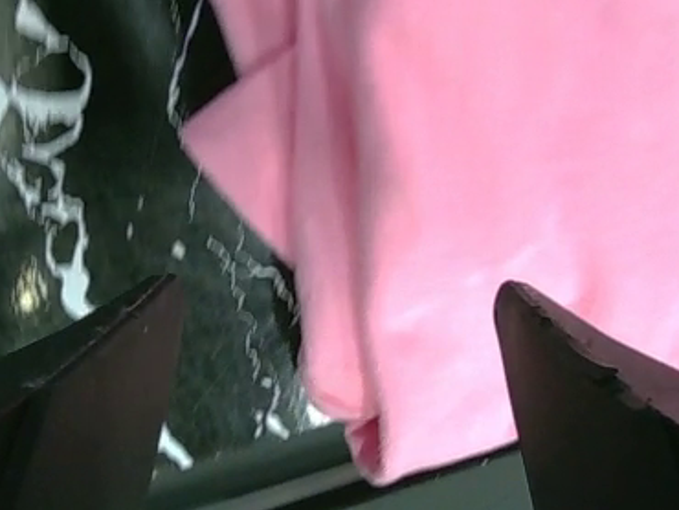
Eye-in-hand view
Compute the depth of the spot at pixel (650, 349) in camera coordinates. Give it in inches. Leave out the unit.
9.1
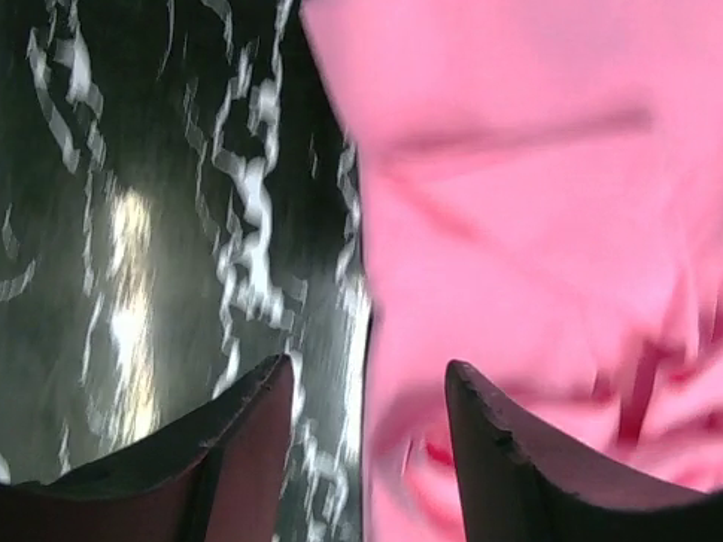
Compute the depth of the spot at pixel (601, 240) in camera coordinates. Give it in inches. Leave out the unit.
9.2
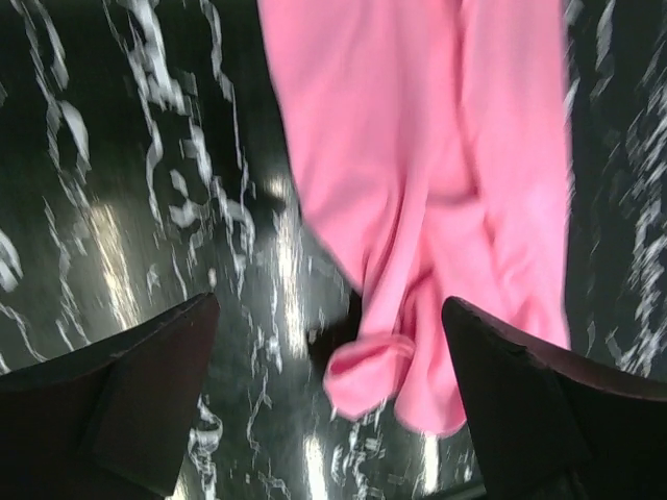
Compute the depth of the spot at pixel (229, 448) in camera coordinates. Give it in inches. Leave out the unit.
12.7
